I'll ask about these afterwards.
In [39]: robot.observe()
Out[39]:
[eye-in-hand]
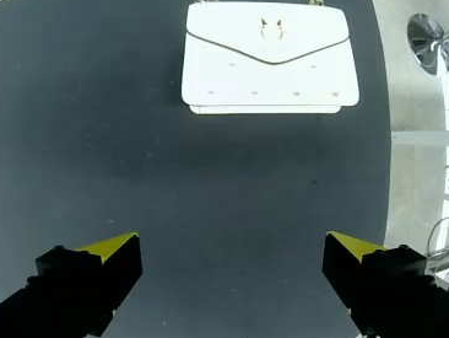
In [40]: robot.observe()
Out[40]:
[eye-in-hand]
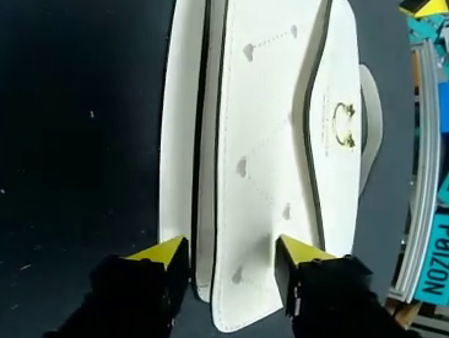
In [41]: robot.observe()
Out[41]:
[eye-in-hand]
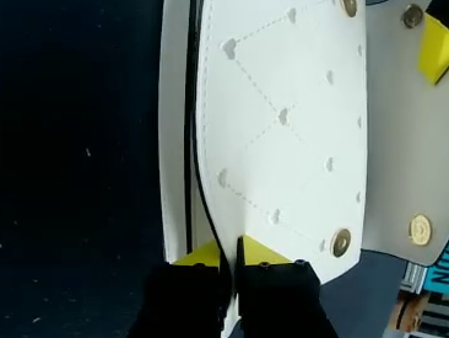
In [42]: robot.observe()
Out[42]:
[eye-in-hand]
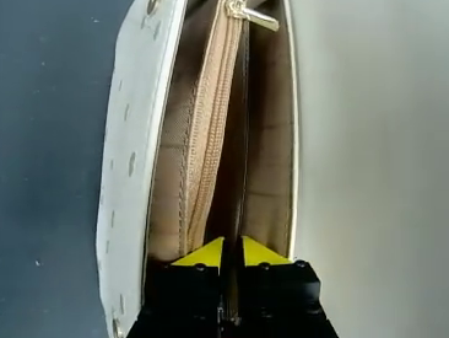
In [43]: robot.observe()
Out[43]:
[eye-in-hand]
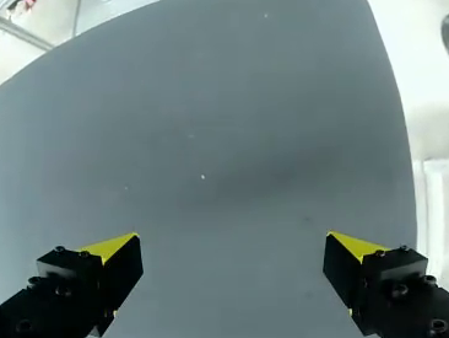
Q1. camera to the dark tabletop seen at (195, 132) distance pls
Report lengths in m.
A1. 0.270 meters.

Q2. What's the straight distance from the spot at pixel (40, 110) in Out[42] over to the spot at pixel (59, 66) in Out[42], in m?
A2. 0.035 meters.

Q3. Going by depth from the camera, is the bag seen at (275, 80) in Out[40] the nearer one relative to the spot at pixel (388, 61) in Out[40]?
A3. Yes.

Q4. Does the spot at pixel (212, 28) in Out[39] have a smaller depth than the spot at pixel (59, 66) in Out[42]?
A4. No.

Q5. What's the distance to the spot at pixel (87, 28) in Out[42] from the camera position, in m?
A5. 0.157 meters.

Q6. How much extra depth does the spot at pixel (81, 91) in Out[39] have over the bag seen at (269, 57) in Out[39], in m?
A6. 0.067 meters.

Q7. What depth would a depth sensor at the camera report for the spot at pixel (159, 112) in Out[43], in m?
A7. 0.280 meters.

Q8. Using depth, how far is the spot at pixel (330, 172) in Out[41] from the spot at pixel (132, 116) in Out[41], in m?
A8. 0.111 meters.

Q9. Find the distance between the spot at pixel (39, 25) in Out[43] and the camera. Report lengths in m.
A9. 1.368 meters.

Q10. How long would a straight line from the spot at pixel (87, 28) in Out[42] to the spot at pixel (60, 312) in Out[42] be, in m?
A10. 0.214 meters.

